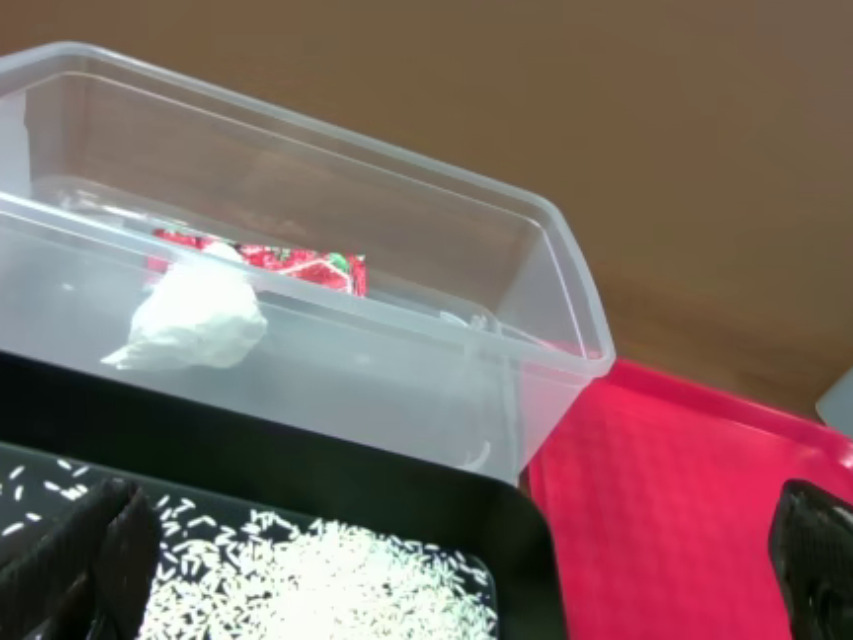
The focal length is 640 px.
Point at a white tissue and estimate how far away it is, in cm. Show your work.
Pixel: (198, 322)
Edges: (133, 316), (263, 316)
Span in the image = 263 − 133 = 130 px
True span ≈ 5.3 cm
Depth = focal length × true span ÷ span in the image = 640 × 5.3 ÷ 130 = 26.1 cm
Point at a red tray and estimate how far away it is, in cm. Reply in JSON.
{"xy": [668, 459], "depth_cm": 41.1}
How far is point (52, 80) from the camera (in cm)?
34.7
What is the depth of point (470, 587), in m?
0.281
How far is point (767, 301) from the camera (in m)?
0.686
